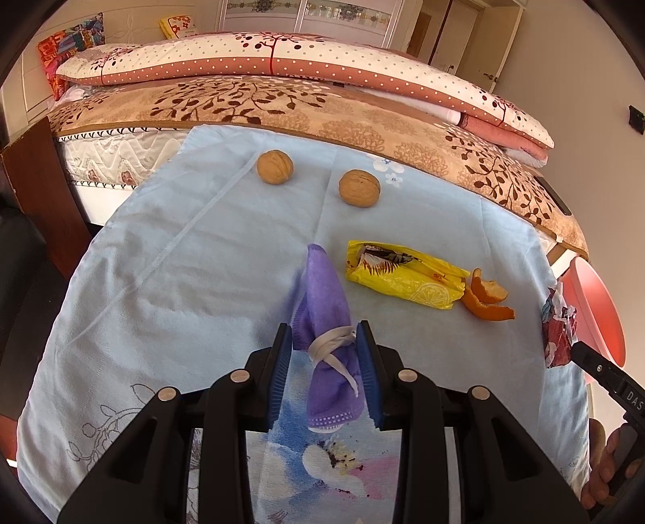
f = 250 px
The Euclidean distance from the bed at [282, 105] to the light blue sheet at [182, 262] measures 0.344 m.
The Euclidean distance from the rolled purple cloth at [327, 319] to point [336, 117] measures 0.370 m.
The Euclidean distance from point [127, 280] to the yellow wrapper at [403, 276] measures 0.191 m.
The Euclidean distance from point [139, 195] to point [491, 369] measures 0.337 m.
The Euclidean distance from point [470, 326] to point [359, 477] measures 0.142 m.
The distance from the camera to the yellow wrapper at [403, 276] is 0.159 m.
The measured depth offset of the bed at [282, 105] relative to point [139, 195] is 0.186 m.
